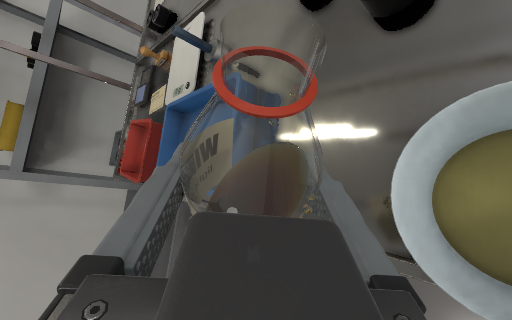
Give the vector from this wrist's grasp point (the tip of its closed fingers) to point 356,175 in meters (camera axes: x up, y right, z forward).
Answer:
(-0.019, 0.116, 0.102)

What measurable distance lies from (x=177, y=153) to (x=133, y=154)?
778mm

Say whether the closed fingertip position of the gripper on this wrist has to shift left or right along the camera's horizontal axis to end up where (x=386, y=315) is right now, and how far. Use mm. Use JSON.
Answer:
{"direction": "right", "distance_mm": 35}

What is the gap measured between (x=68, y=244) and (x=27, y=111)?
883 mm

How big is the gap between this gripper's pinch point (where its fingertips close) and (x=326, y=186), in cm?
6.1

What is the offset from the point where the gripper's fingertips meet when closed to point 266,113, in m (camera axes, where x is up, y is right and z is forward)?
(0.012, 0.008, -0.096)

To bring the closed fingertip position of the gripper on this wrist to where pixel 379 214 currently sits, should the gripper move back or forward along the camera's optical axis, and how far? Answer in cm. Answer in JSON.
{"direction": "forward", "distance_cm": 7.8}

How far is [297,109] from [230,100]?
2.1 centimetres

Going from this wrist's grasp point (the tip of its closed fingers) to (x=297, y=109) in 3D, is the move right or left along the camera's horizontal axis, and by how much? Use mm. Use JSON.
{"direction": "right", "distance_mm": 17}

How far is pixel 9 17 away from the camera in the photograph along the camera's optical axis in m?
1.341

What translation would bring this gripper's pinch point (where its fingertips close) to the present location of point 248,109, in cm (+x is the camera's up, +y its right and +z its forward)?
(1.4, 0.2, -9.5)

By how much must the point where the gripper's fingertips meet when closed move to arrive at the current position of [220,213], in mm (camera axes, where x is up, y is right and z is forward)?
(-12, -3, -119)

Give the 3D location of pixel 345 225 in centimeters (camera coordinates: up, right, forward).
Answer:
(-2.7, 3.7, 10.0)

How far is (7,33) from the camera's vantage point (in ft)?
4.388

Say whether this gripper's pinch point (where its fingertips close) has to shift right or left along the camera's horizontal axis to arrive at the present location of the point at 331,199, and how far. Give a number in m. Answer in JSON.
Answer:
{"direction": "right", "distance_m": 0.041}

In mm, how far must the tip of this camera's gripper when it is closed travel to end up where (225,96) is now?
95

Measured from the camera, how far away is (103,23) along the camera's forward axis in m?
1.634

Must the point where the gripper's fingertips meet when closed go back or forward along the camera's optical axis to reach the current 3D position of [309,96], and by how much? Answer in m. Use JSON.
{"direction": "back", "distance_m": 0.090}

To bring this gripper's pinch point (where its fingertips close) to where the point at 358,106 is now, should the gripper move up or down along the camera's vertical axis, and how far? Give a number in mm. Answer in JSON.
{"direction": "up", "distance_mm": 60}

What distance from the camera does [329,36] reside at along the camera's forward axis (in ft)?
1.087
